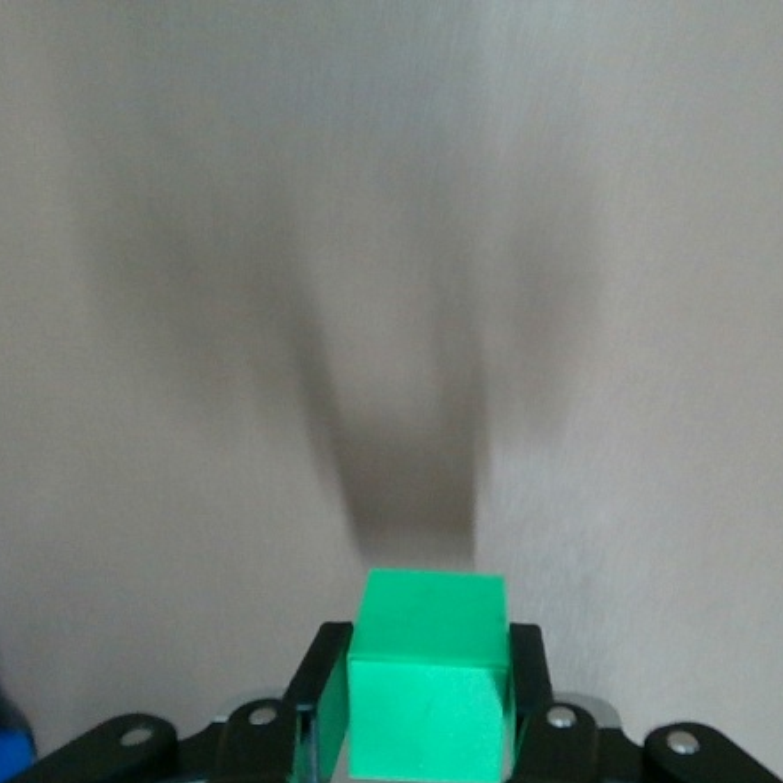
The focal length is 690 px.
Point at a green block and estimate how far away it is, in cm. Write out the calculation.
Pixel: (425, 684)
Endpoints: (427, 781), (437, 572)
Size in pixels = sqrt((437 - 427)**2 + (781 - 572)**2) = 209 px
Actual size ~ 4.7 cm
Distance = focal length * actual size / size in pixels = 690 * 4.7 / 209 = 15.5 cm
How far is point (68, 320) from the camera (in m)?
0.196
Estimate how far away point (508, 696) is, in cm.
14.6
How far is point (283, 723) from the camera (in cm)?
11.5
